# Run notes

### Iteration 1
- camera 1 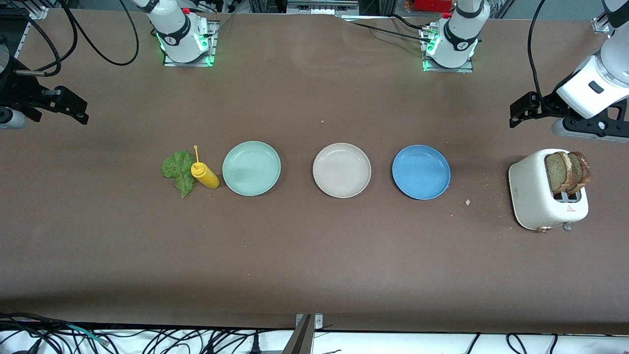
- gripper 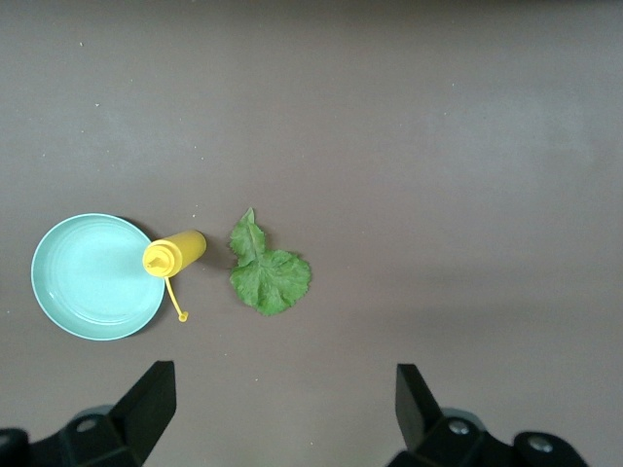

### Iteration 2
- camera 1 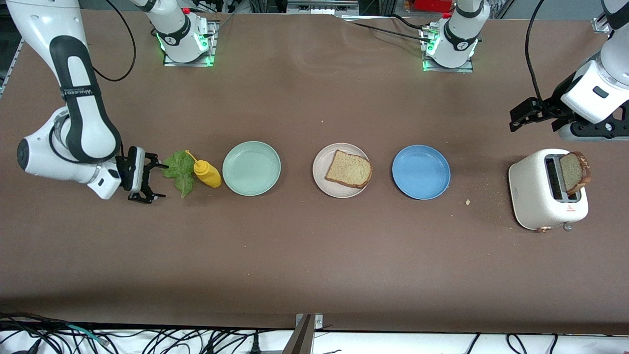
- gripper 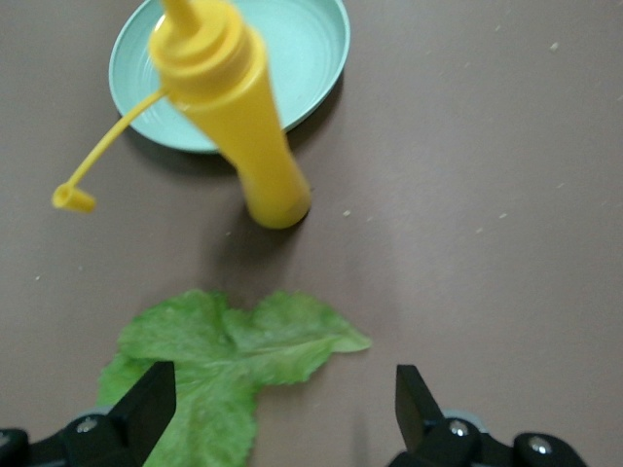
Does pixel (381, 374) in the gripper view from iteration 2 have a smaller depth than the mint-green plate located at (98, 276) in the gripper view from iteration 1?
Yes
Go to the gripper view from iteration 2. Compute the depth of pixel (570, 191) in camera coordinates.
10.0 inches
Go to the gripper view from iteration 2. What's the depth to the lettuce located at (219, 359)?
9.1 inches
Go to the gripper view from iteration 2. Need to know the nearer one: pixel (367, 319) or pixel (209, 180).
Pixel (367, 319)
